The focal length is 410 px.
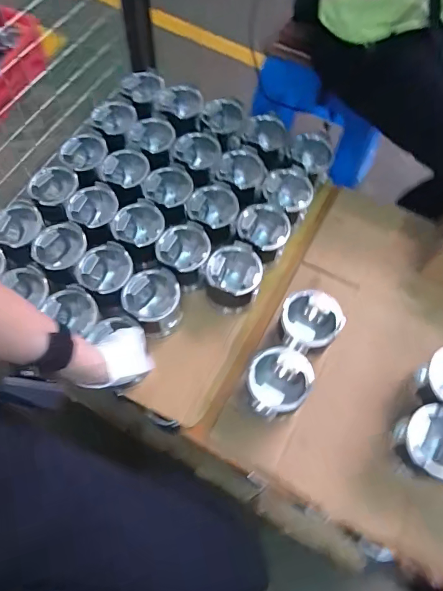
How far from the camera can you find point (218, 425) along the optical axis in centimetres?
69.6

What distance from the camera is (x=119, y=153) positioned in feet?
2.81

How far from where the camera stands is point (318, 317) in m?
0.73

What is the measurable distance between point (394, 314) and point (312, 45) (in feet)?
1.85

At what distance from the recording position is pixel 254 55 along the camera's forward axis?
58.99 inches

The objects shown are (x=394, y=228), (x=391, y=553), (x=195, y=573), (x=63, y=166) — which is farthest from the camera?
(x=394, y=228)

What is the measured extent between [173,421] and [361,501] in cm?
32.5

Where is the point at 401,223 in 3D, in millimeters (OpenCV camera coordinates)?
(385, -151, 920)

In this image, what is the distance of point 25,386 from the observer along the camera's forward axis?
16.59 inches

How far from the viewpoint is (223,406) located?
715 mm

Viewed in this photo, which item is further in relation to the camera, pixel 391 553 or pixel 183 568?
pixel 391 553

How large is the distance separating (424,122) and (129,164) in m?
0.59

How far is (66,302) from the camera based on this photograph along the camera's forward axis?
713 millimetres

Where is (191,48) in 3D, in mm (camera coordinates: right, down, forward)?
(-114, -914, 1612)

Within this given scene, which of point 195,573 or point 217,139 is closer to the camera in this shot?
point 195,573

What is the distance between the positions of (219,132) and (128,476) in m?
0.71

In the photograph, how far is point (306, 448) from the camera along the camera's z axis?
2.219ft

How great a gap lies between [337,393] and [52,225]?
610 millimetres

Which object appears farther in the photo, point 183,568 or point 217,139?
point 217,139

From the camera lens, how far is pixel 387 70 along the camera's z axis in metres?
0.83

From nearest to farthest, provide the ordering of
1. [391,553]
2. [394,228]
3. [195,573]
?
[195,573]
[391,553]
[394,228]

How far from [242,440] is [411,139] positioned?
2.305ft

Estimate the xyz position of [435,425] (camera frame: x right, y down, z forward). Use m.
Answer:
(0.331, 0.204, 0.636)
